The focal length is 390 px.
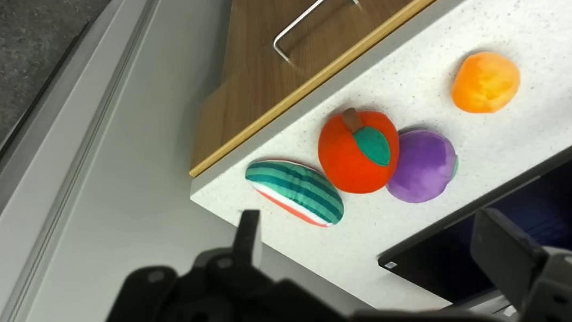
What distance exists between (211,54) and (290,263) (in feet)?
1.651

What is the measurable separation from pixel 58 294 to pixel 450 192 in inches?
17.19

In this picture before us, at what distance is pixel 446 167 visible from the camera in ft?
1.255

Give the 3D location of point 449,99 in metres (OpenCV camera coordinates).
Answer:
(0.162, -0.061, 0.392)

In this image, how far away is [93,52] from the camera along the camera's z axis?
23.17 inches

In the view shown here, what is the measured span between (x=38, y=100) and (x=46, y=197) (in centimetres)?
57.4

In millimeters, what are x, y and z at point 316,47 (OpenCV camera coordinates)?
(35, -129, 450)

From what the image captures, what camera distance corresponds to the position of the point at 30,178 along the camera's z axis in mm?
392

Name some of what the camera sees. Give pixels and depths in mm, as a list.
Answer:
- watermelon slice (295,192): 435 mm
- red-orange fruit (356,163): 354 mm

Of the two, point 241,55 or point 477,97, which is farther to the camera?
point 241,55

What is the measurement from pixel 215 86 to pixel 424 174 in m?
0.531

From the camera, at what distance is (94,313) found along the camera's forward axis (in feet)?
1.180

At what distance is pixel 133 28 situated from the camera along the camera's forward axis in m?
0.703

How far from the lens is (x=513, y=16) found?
0.335 meters

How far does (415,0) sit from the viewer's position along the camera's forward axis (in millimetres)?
363

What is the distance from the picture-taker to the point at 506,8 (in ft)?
1.086

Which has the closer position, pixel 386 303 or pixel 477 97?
pixel 477 97
